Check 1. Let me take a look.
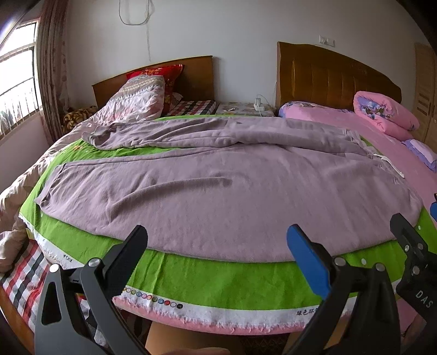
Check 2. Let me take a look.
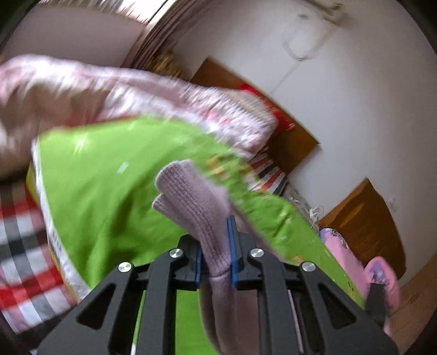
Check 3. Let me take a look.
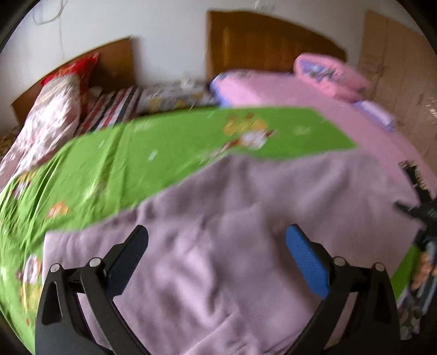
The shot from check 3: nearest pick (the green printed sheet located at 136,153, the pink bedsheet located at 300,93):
The green printed sheet
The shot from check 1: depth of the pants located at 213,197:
23.5 cm
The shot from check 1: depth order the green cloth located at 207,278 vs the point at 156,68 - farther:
The point at 156,68
